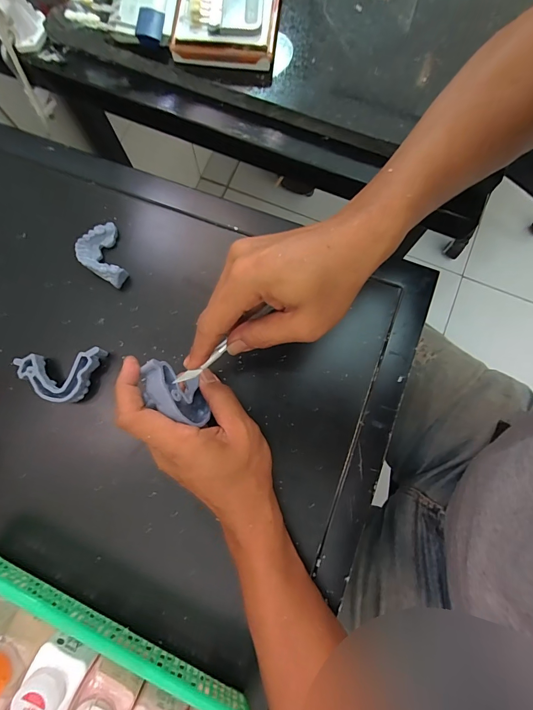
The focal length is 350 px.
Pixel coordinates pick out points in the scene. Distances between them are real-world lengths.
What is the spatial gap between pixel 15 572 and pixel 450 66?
60.9cm

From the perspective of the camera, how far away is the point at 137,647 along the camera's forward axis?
0.303m

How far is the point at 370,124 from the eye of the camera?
327mm

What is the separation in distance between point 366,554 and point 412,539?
6.2cm

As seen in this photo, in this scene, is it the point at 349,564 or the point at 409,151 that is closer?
the point at 409,151

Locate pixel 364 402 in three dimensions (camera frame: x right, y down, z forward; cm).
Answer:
(9.7, 4.7, 35.4)

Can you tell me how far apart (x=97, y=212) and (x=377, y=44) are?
0.331 metres

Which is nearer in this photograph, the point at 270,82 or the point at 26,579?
the point at 26,579

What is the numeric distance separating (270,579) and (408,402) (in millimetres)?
313

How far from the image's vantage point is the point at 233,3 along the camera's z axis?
1.051 feet

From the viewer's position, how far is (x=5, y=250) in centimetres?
37.8

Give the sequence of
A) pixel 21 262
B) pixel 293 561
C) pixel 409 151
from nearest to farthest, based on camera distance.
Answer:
pixel 409 151, pixel 293 561, pixel 21 262

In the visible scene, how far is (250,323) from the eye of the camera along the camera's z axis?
270 millimetres

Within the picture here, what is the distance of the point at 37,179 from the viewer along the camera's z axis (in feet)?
1.297

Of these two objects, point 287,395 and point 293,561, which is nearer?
point 293,561

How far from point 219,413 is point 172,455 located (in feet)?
0.171

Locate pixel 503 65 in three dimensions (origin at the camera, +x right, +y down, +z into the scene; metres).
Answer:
(0.167, -0.204, 0.249)

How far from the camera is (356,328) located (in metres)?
0.370

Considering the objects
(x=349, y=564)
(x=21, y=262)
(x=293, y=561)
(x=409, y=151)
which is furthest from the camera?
(x=21, y=262)

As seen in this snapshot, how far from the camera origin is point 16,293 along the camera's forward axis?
1.210 ft

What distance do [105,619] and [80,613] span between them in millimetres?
24

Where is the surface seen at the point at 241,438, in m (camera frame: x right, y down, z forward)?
(-0.020, 0.066, 0.284)

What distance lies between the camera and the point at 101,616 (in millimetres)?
313
